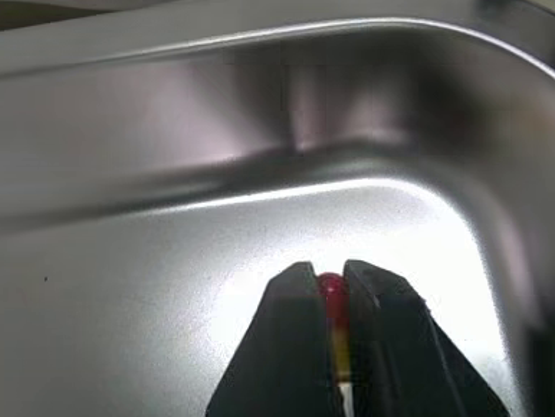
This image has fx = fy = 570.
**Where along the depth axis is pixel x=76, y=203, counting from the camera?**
About 11.5 centimeters.

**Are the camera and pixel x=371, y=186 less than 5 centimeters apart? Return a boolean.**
False

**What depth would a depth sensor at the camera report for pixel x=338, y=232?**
About 10.7 centimeters.

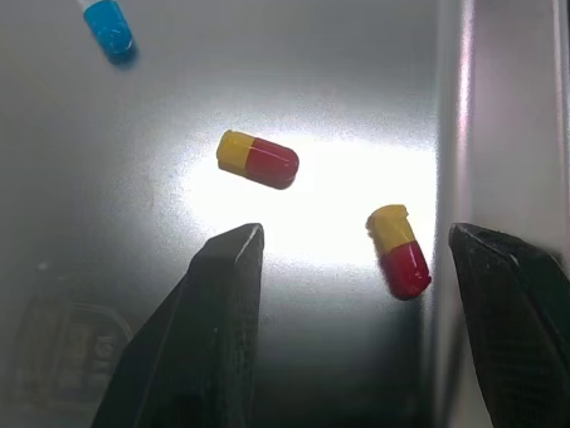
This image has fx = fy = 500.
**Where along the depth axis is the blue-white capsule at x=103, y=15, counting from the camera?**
About 11.0 centimeters.

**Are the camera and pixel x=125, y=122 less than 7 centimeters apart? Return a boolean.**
False

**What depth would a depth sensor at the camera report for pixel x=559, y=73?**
About 9.7 centimeters.

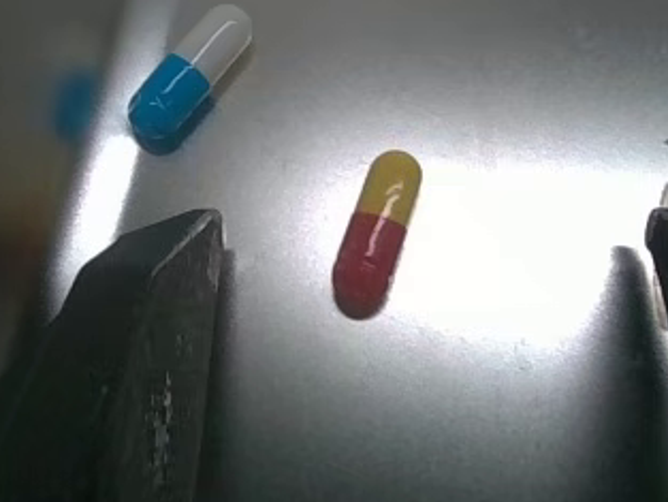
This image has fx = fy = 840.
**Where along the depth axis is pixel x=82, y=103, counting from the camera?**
About 11.2 centimeters.

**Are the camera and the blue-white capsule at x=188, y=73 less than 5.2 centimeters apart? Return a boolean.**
False

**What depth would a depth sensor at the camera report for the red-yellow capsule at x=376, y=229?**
About 10.9 centimeters.

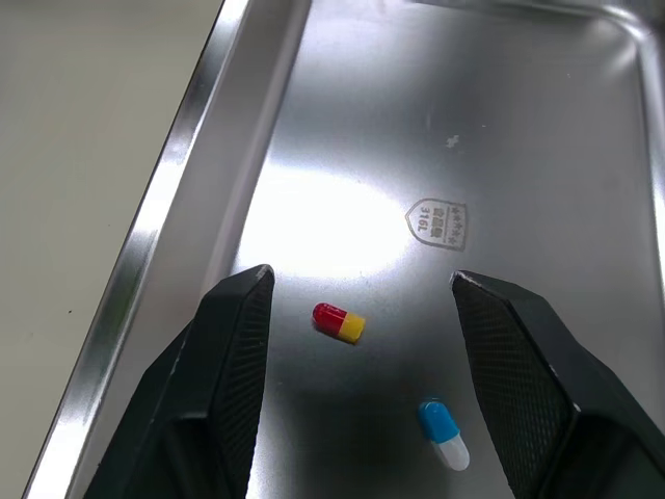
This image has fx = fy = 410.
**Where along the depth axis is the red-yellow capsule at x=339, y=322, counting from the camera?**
About 13.6 centimeters.

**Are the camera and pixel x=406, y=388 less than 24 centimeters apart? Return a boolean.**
True

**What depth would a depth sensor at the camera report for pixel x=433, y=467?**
About 12.5 centimeters.

